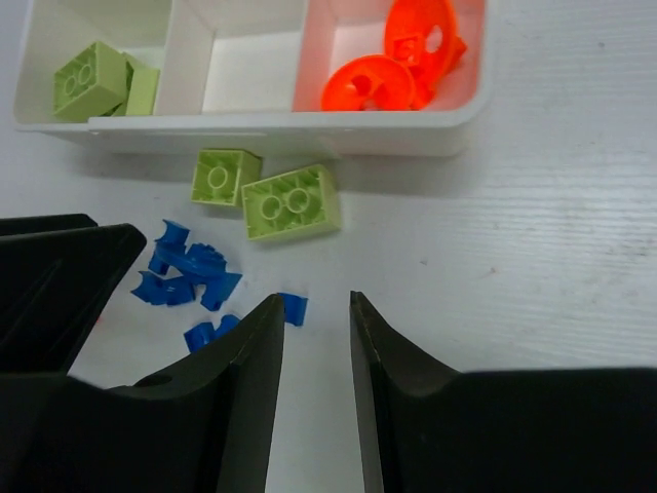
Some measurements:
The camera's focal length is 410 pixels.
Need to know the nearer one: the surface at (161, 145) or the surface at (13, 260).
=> The surface at (13, 260) is closer to the camera.
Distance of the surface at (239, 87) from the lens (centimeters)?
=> The camera is 25.4 centimeters from the surface at (239, 87).
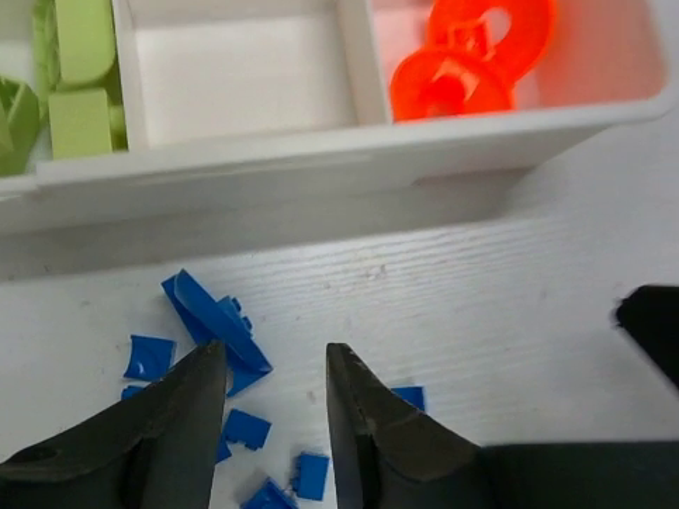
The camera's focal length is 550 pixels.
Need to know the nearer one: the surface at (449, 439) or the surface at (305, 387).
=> The surface at (449, 439) is closer to the camera.
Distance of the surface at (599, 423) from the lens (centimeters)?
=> The camera is 22.2 centimeters from the surface at (599, 423).
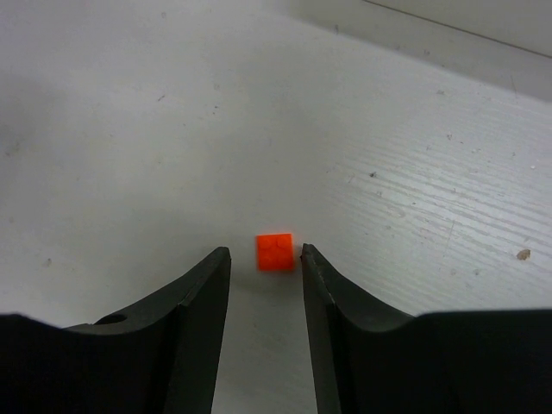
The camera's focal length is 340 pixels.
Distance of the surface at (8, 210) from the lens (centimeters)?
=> The camera is 17.5 centimeters from the surface at (8, 210).
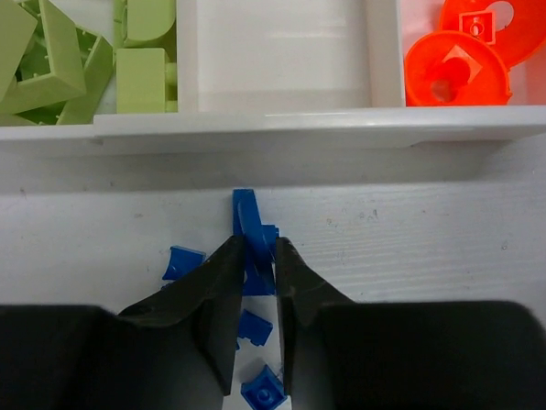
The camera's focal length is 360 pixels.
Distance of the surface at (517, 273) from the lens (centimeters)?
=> The camera is 17.7 centimeters from the surface at (517, 273).
